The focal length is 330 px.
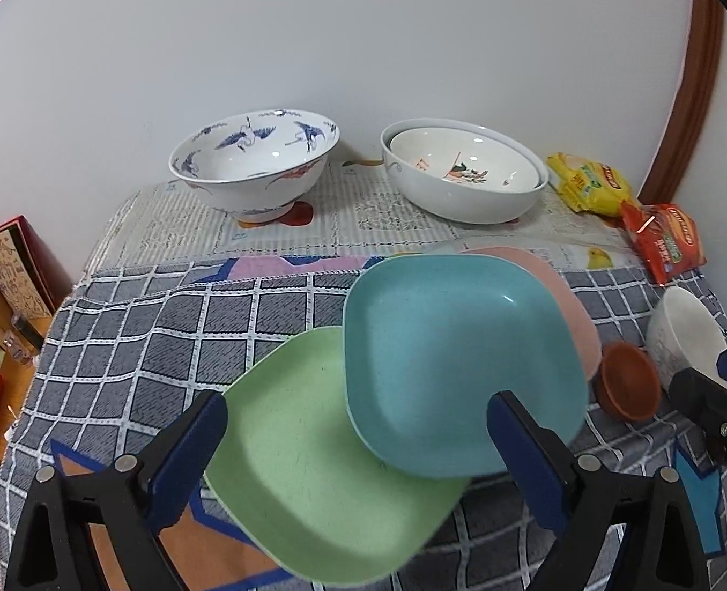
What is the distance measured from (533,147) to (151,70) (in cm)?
56.8

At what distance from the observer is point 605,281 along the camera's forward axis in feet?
0.969

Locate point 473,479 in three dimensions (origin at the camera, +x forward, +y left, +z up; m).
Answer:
(0.172, -0.068, -0.113)

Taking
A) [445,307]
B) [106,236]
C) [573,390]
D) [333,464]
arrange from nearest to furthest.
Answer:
[573,390]
[333,464]
[445,307]
[106,236]

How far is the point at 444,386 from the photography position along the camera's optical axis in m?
0.190

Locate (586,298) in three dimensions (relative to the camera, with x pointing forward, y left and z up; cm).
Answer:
(27.9, -22.5, -0.2)

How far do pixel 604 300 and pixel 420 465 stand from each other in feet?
0.902

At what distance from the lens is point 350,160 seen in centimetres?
43.2

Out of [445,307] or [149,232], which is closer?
[445,307]

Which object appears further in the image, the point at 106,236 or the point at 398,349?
the point at 106,236

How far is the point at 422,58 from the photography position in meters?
0.339

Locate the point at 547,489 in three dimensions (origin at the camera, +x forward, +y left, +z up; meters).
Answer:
(0.064, -0.047, -0.049)

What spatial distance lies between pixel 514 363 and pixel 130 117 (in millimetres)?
519

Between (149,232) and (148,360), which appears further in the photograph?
(149,232)

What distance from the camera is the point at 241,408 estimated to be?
0.619ft

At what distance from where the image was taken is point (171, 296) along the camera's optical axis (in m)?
0.246

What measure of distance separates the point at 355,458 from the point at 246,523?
0.078 metres

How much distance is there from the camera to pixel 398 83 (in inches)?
14.29

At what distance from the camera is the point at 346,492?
17.0 centimetres

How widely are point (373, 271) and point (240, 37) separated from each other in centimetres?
34.1

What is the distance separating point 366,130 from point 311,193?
0.408ft

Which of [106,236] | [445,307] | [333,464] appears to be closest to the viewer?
[333,464]

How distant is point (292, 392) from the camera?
0.668 feet
